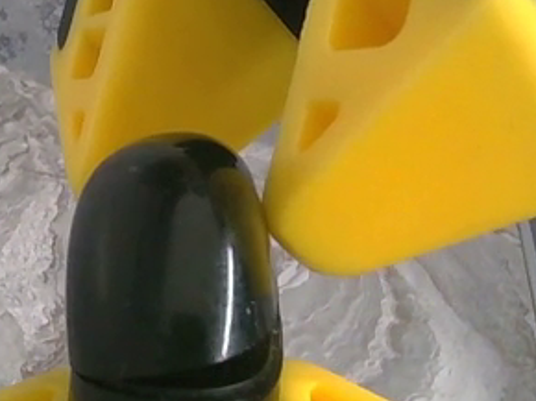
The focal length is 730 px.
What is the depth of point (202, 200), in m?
0.069
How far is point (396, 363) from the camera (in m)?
0.483
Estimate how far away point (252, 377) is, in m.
0.065
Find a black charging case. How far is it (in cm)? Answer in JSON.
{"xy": [172, 342], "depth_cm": 6.2}
